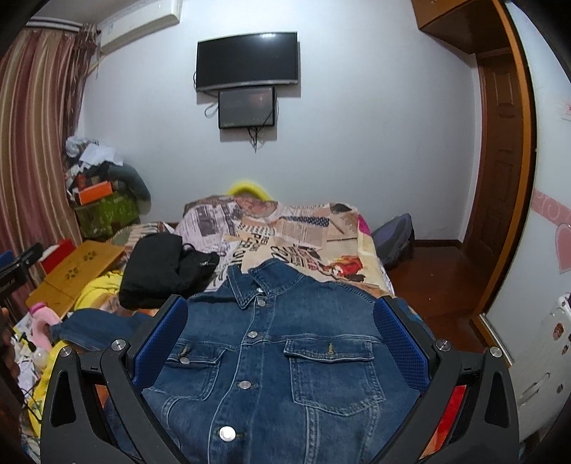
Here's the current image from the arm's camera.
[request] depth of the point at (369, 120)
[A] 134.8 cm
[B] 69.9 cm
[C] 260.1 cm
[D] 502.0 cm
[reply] [A] 134.8 cm
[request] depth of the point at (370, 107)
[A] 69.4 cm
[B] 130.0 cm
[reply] [B] 130.0 cm
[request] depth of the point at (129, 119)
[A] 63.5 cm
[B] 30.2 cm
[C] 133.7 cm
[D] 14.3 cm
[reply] [C] 133.7 cm
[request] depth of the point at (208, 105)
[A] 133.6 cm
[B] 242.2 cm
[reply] [A] 133.6 cm
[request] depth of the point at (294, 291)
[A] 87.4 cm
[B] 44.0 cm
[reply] [B] 44.0 cm
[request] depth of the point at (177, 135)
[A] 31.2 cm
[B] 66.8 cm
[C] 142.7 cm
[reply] [C] 142.7 cm
